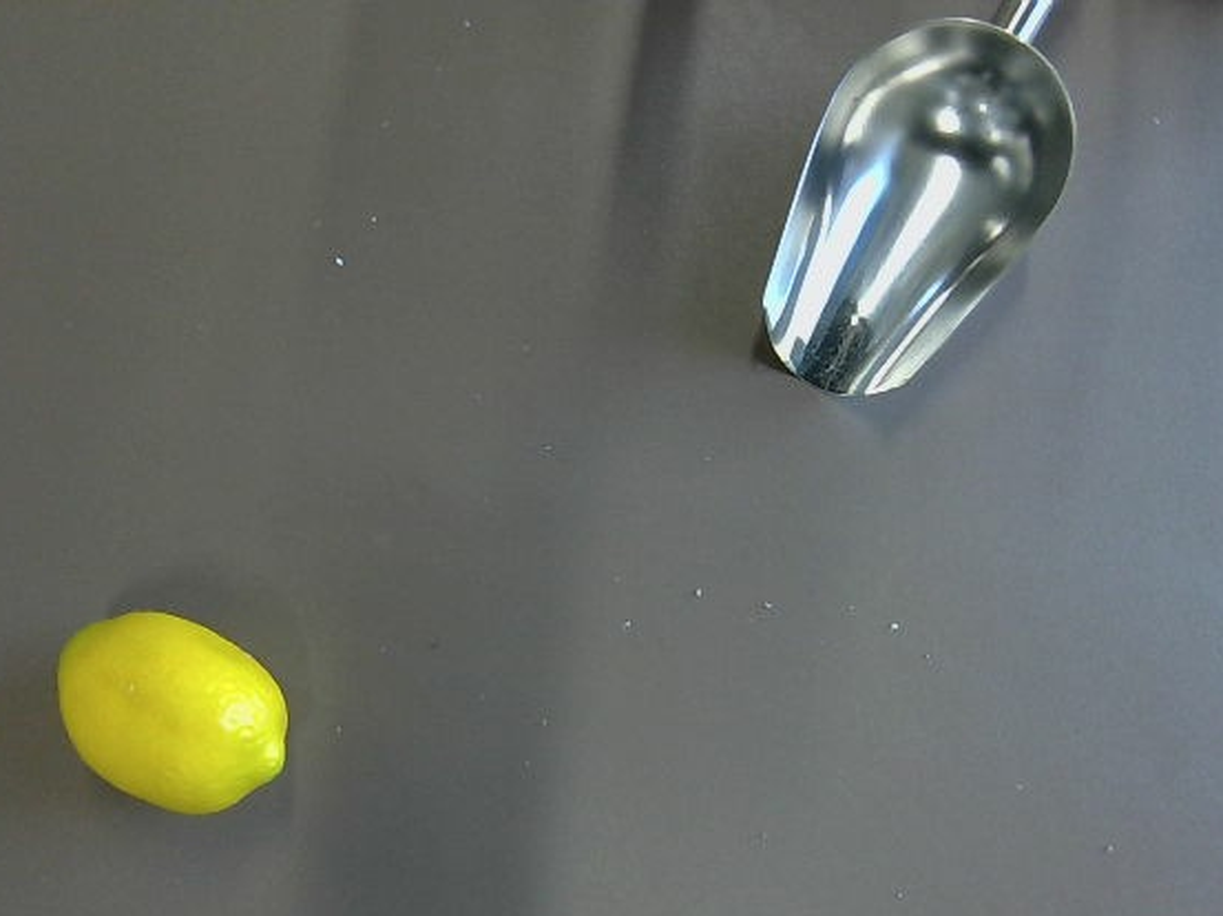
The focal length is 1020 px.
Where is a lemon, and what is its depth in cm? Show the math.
Position in the image: (173, 713)
Endpoints: (61, 657), (281, 767)
Size in the image = √((281 - 61)² + (767 - 657)²) = 246 px
Real size ≈ 8.8 cm
Distance = focal length · real size / size in the image = 1020 · 8.8 / 246 = 36.5 cm
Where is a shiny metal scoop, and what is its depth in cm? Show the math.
Position in the image: (936, 171)
Endpoints: (812, 144), (1032, 232)
Size in the image = √((1032 - 812)² + (232 - 144)²) = 237 px
Real size ≈ 9.2 cm
Distance = focal length · real size / size in the image = 1020 · 9.2 / 237 = 39.6 cm
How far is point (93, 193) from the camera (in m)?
0.429
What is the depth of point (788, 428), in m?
0.413
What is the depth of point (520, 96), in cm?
42.7
